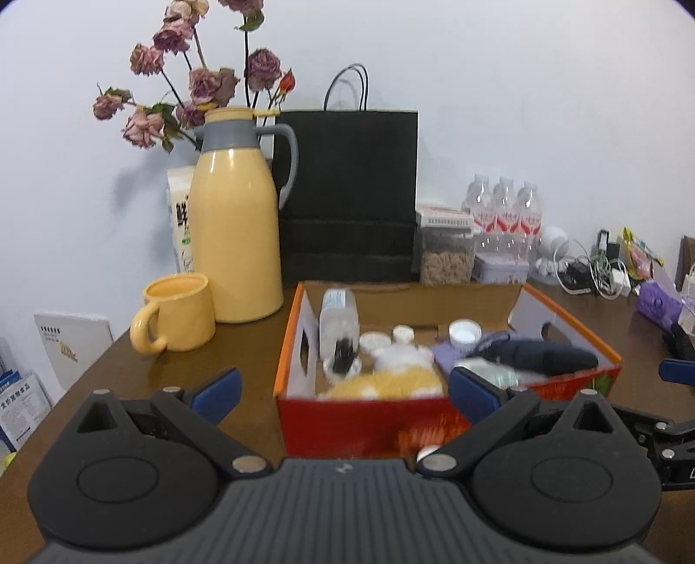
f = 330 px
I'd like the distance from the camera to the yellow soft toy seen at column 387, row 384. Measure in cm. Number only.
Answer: 24.7
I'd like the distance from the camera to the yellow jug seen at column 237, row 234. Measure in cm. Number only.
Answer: 42.4
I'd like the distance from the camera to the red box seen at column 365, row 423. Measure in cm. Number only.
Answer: 22.1
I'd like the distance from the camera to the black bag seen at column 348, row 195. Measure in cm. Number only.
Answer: 55.3
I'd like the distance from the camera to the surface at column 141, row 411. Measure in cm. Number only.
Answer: 7.9
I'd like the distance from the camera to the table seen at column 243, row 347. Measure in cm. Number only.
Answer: 40.4
